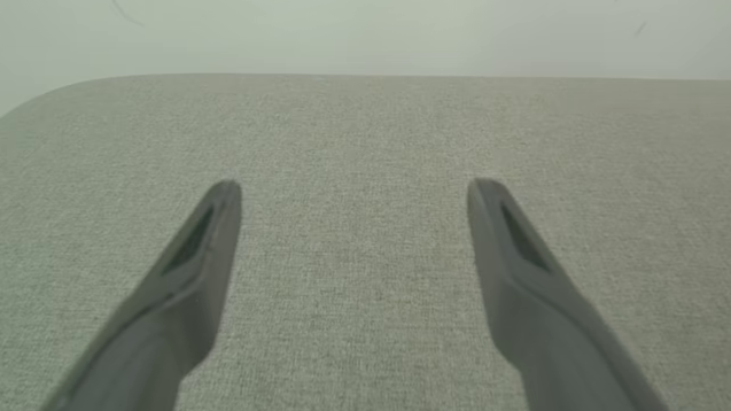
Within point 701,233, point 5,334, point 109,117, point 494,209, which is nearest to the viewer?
point 494,209

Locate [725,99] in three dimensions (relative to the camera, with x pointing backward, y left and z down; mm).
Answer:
(-437, -281, -83)

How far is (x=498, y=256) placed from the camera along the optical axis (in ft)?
0.295

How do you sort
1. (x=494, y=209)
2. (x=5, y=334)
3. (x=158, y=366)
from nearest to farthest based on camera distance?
(x=158, y=366) < (x=494, y=209) < (x=5, y=334)

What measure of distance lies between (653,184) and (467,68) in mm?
368

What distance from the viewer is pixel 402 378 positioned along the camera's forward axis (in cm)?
22.3

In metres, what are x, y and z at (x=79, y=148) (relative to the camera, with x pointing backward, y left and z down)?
(-0.378, 0.199, -0.039)

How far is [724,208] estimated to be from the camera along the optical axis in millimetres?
303

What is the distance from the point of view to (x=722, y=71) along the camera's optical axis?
643 millimetres

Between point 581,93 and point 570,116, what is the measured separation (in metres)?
0.058

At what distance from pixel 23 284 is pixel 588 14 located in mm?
598

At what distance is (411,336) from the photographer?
238 millimetres

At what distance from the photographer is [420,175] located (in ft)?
1.083

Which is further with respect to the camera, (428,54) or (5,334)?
(428,54)

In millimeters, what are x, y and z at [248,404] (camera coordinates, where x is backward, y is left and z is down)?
(-216, 45, 77)

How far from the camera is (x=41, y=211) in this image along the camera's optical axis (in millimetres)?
315

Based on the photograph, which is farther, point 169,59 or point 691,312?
point 169,59

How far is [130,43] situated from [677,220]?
0.601 metres

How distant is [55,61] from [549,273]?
28.80 inches

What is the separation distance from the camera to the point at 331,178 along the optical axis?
0.330 m

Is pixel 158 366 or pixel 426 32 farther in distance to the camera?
pixel 426 32

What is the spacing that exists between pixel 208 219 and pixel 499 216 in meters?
0.050

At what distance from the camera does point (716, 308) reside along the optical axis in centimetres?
24.8
